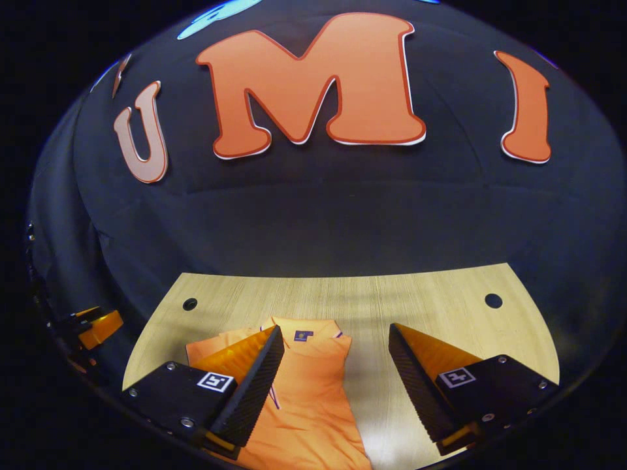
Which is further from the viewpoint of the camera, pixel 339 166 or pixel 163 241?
pixel 163 241

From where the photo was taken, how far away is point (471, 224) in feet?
1.149

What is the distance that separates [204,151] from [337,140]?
254 mm

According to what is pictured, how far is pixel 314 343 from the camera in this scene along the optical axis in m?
0.370

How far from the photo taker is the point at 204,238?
51.4 cm

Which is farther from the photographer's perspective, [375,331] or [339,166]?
[375,331]

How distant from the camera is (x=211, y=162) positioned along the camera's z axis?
0.355m

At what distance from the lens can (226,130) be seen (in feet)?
0.992

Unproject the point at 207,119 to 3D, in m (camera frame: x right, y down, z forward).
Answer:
(-0.199, -0.239, 0.293)

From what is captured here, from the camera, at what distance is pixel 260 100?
0.849 feet

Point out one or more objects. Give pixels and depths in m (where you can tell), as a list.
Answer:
- orange polo shirt [309, 405]
- wooden table [433, 307]: 0.397 m

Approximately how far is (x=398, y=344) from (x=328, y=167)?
0.304 meters

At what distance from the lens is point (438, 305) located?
397mm

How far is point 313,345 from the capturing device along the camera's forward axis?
1.203 feet

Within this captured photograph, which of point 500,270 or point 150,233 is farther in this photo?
point 150,233

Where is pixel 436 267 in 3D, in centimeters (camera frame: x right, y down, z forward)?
(31.2, 9.4, 46.2)

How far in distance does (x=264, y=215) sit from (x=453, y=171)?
0.374m

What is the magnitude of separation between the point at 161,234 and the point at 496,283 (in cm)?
98.6
